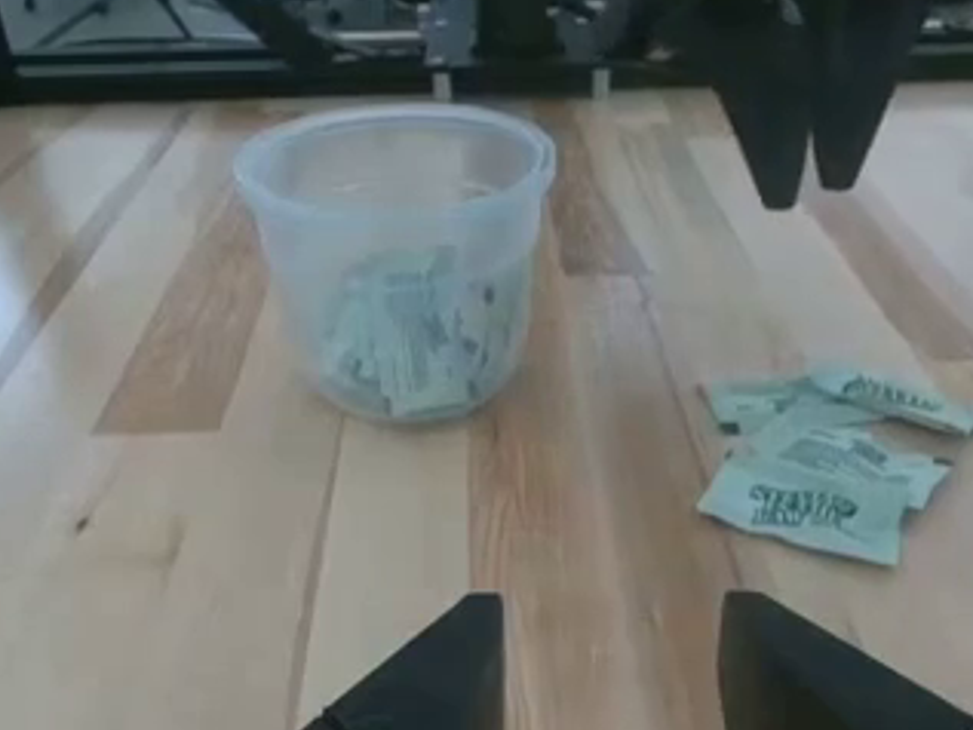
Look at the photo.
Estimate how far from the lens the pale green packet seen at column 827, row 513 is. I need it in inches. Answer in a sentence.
Measured from the camera, the pale green packet seen at column 827, row 513 is 12 in away.
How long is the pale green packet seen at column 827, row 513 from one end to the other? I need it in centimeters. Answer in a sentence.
The actual length of the pale green packet seen at column 827, row 513 is close to 6 cm.
